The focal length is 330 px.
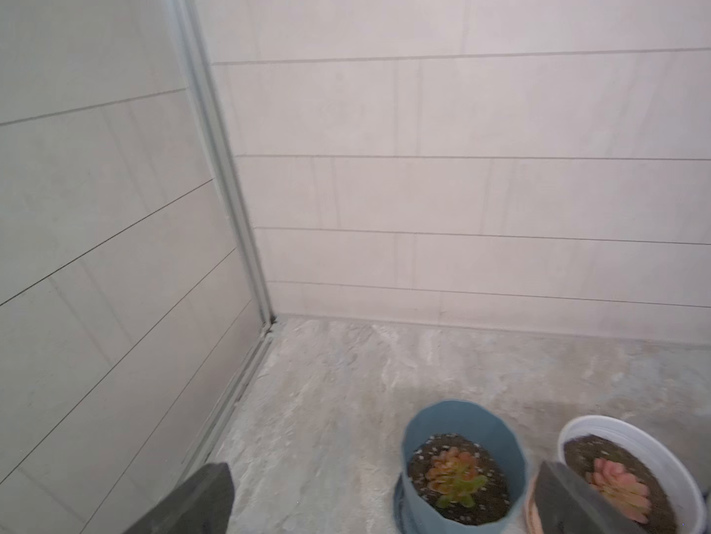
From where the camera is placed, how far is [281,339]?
26.81 inches

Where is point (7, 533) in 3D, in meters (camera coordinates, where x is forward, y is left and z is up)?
(0.333, 0.330, -0.239)

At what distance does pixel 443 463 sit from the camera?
360 mm

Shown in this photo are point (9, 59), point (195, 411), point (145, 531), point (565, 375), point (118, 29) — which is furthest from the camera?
point (195, 411)

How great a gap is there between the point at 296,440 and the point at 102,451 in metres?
0.24

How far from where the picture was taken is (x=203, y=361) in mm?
606

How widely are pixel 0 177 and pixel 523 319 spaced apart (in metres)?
0.78

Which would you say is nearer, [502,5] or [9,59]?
[9,59]

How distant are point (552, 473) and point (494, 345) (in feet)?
1.92

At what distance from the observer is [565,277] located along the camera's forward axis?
0.61 m

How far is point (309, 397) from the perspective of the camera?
22.11 inches

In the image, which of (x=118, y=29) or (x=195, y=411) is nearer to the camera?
(x=118, y=29)

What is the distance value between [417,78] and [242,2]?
26.4 cm

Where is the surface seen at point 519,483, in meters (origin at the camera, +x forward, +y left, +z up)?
(0.327, -0.177, -0.217)

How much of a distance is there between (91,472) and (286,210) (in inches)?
17.87

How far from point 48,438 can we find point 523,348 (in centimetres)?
69.1

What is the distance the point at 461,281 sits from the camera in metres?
0.66

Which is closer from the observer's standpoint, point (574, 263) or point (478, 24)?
point (478, 24)

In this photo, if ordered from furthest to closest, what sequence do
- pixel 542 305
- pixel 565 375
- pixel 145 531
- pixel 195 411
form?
pixel 542 305, pixel 195 411, pixel 565 375, pixel 145 531

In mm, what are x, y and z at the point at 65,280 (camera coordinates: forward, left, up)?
(389, 311, -15)

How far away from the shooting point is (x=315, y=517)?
0.41m

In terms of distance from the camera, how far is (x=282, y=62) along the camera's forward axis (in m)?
0.53

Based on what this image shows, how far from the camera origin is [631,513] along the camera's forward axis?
0.30 metres
